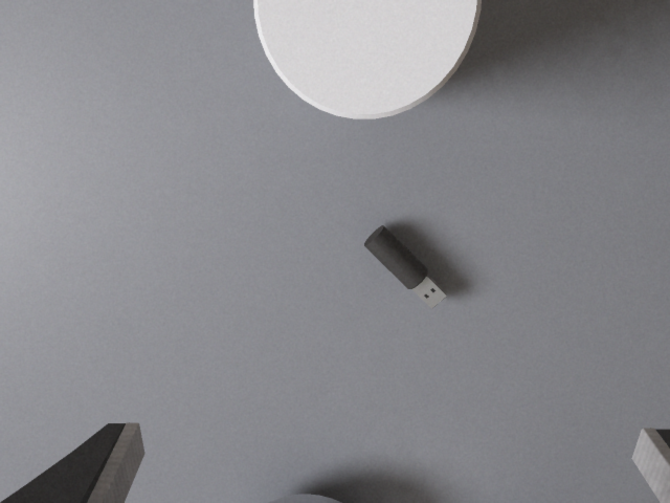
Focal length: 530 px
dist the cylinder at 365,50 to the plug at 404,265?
10.4 centimetres.
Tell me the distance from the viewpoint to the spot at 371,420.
24.4 centimetres.
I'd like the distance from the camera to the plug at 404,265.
20.7 centimetres.
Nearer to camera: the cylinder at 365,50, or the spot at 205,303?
The cylinder at 365,50.
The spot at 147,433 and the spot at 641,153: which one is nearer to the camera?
The spot at 641,153.
